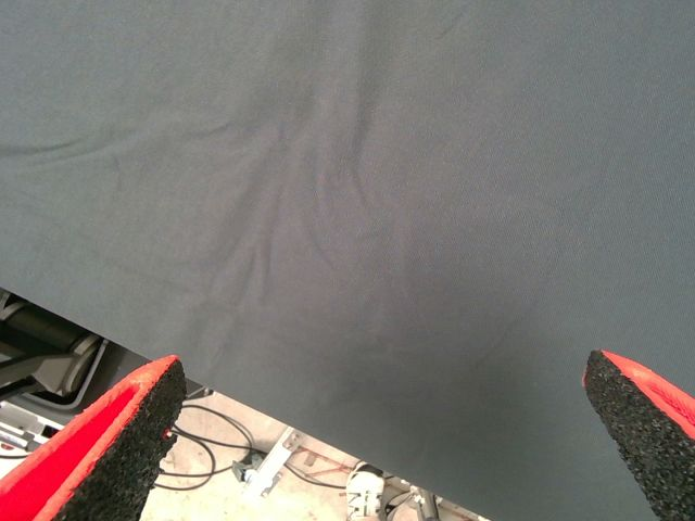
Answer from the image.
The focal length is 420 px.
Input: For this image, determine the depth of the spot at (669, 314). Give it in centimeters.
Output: roughly 23.7 centimeters
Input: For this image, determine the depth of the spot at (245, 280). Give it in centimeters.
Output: roughly 22.9 centimeters
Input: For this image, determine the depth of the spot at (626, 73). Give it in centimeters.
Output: roughly 21.1 centimeters
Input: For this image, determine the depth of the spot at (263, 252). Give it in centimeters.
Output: roughly 22.6 centimeters
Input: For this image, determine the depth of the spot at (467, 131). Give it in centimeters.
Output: roughly 21.5 centimeters
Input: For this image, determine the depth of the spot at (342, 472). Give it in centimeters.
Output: roughly 120.7 centimeters
